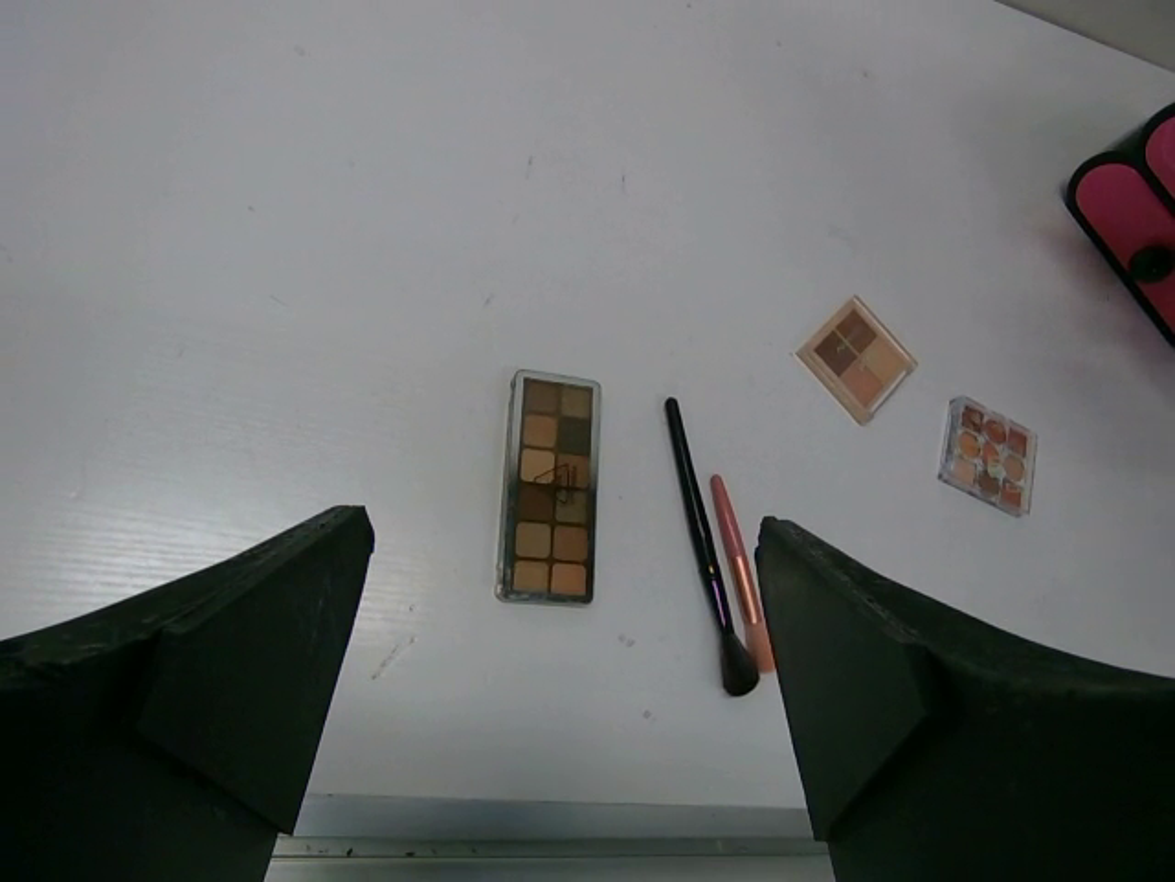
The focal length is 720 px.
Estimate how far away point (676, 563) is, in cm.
41.7
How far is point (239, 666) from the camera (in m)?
0.094
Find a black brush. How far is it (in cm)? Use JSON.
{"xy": [740, 671], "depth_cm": 40.3}
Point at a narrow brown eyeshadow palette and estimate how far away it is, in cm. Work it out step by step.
Location: (553, 445)
Edges: (543, 601), (559, 377)
Size in the image = √((559 − 543)² + (601 − 377)²) = 225 px
Physical size ≈ 12.8 cm
Depth = focal length × physical size / size in the image = 720 × 12.8 / 225 = 41.0 cm
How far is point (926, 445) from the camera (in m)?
0.497
